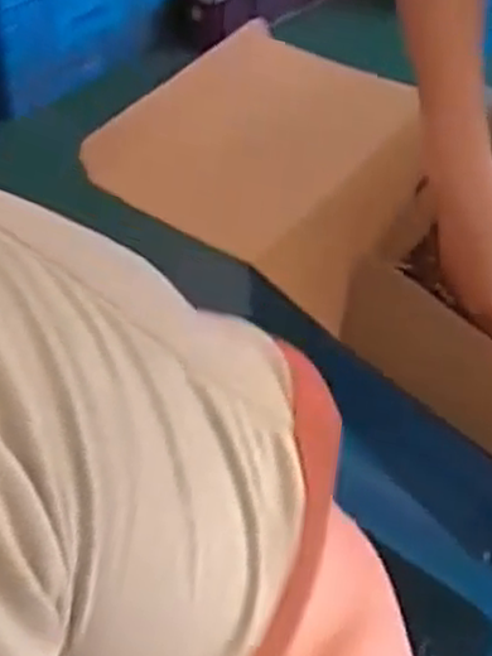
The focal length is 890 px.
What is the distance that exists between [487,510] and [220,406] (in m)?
0.416

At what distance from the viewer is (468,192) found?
0.577m

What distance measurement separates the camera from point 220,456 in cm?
26.6

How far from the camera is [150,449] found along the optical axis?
0.244m

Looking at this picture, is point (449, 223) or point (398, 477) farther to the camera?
point (398, 477)

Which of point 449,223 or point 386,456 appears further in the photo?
point 386,456

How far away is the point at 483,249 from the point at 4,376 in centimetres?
41.5

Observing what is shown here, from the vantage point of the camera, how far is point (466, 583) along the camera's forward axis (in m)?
0.761

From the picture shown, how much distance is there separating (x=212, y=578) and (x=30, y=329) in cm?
8.8

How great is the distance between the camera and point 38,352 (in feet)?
0.699

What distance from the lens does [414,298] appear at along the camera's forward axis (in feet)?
1.775

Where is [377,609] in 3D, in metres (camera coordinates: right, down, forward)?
(0.049, 0.103, 0.347)

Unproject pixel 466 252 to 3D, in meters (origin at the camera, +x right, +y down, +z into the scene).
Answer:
(0.142, -0.048, 0.569)

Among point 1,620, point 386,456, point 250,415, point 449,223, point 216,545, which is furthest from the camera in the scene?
point 386,456

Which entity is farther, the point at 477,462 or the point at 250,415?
the point at 477,462

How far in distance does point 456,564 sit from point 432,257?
0.838 ft

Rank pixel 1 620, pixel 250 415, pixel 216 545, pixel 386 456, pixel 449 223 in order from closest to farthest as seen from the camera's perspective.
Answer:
1. pixel 1 620
2. pixel 216 545
3. pixel 250 415
4. pixel 449 223
5. pixel 386 456

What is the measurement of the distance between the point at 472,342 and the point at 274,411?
0.263 m

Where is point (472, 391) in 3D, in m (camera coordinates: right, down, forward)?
(0.141, 0.039, 0.562)

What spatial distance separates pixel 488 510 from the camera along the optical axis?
63.6 centimetres

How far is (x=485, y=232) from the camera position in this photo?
56.2 cm

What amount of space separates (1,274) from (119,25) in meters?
1.638

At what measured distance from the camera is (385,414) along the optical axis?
0.659 m
